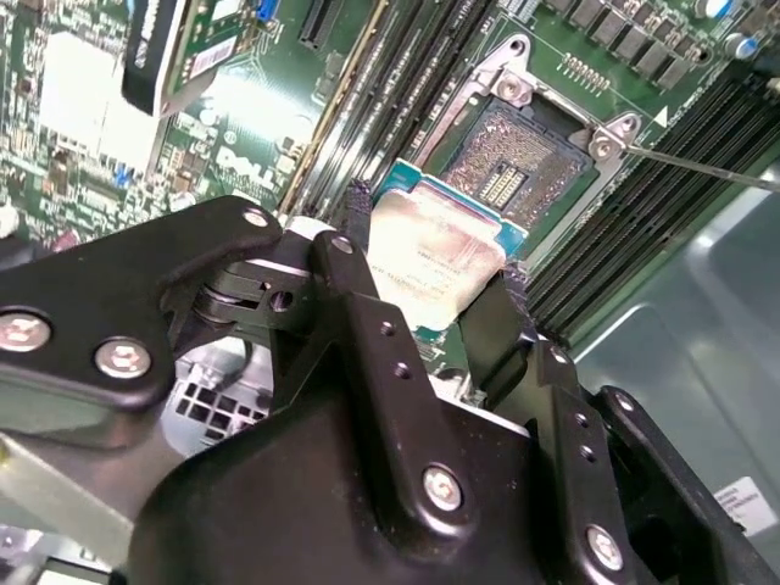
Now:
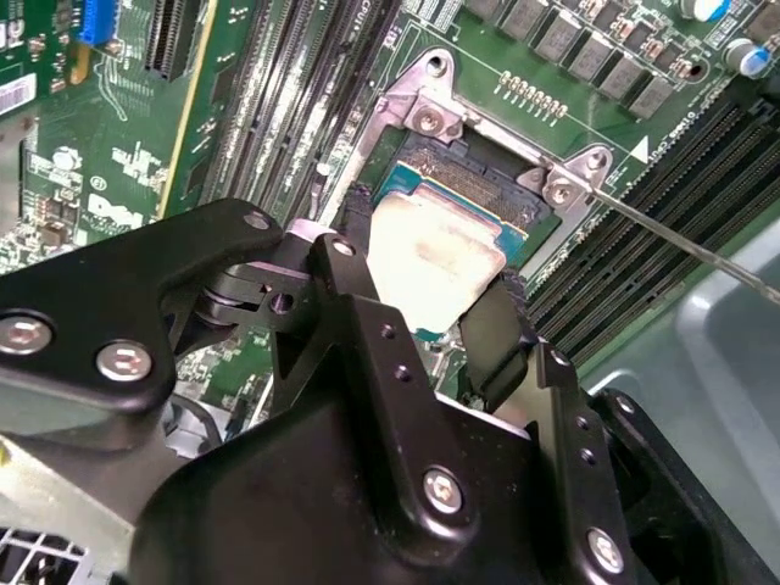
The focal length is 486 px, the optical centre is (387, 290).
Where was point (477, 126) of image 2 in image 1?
[545, 92]
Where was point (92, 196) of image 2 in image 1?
[222, 149]
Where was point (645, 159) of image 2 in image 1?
[664, 124]
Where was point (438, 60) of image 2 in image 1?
[517, 43]
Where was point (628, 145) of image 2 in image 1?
[652, 113]
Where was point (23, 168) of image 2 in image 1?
[170, 124]
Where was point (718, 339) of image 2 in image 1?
[719, 267]
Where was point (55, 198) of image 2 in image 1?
[190, 150]
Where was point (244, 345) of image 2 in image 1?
hidden
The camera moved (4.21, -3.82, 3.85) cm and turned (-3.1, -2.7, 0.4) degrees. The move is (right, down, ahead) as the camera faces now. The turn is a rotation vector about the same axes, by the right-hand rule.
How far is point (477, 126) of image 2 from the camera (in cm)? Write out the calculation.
In image 1: (545, 92)
Lens distortion: small
With the camera's turn undone = (545, 92) rotated by (3.1, 2.7, -0.4) degrees = (573, 56)
Parallax in x = 573 − 477 = 96 px
Pixels from centre = 573 − 387 = 186 px
Depth = (focal length × move right − pixels from centre × move ahead) ÷ parallax = (486 × 4.21 − 186 × 3.85) ÷ 96 = (2046.06 − 716.1) ÷ 96 = 1329.96 ÷ 96 = 13.9 cm
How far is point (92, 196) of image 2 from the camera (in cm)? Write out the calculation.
In image 1: (222, 149)
Lens distortion: small
With the camera's turn undone = (222, 149) rotated by (3.1, 2.7, -0.4) degrees = (244, 123)
Parallax in x = 244 − 92 = 152 px
Pixels from centre = 244 − 387 = -143 px
Depth = (focal length × move right − pixels from centre × move ahead) ÷ parallax = (486 × 4.21 − (-143) × 3.85) ÷ 152 = (2046.06 − (-550.55)) ÷ 152 = 2596.61 ÷ 152 = 17.1 cm
